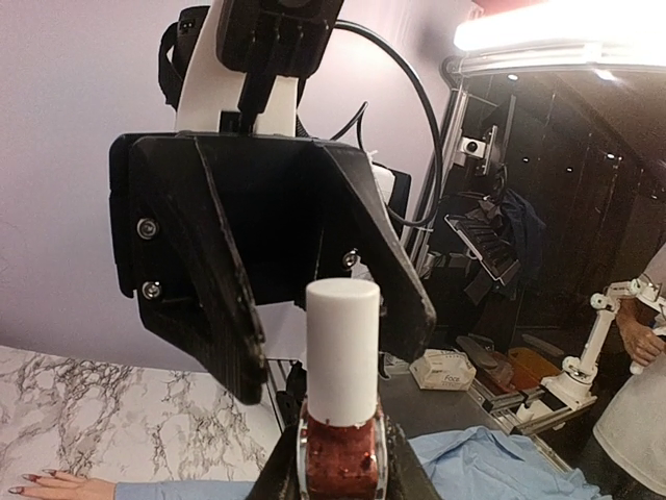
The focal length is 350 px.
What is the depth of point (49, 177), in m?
0.473
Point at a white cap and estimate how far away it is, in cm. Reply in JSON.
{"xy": [343, 304], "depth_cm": 6.6}
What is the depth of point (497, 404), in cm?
75.9
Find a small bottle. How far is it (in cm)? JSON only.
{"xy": [340, 448], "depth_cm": 6.8}
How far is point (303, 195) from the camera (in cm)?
13.6
